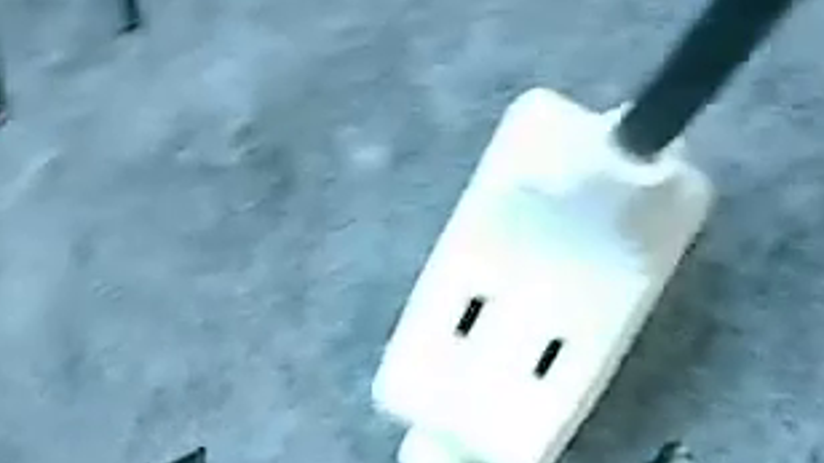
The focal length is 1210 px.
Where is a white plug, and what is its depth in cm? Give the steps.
Location: (555, 258)
Edge pixels: (432, 252), (625, 354)
Apparent size = √((625 - 432)² + (354 - 252)²) = 218 px
True size ≈ 2.9 cm
Depth = focal length × true size / apparent size = 1210 × 2.9 / 218 = 16.1 cm
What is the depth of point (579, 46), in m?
0.172
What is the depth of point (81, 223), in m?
0.196
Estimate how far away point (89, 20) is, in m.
0.190
